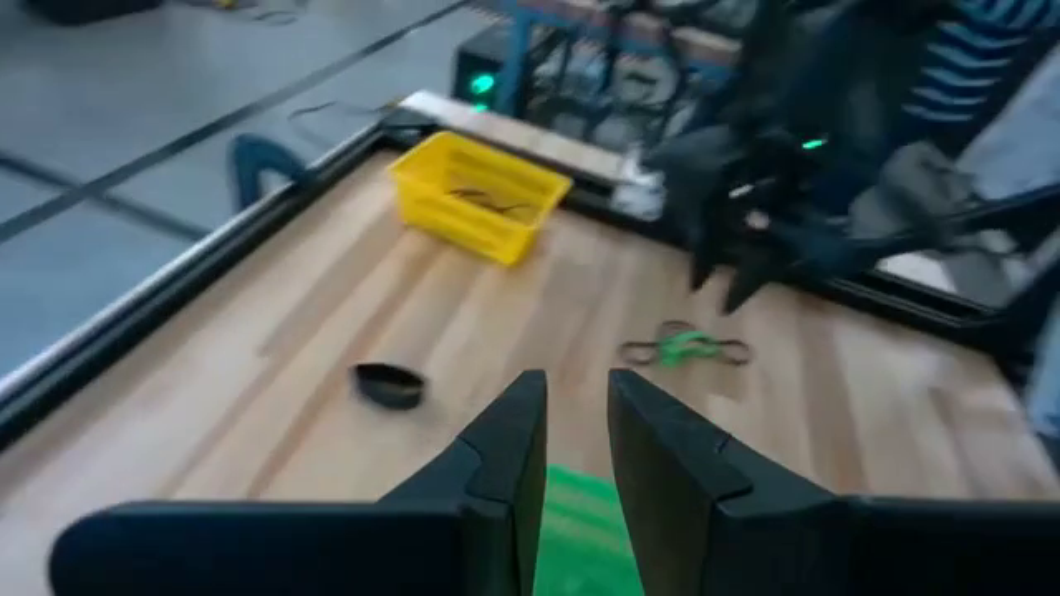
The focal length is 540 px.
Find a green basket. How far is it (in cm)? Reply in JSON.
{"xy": [587, 565], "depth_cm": 32.0}
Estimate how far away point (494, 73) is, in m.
2.040
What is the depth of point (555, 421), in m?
0.399
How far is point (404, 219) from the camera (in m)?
0.531
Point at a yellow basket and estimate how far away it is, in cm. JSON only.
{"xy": [491, 221], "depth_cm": 48.8}
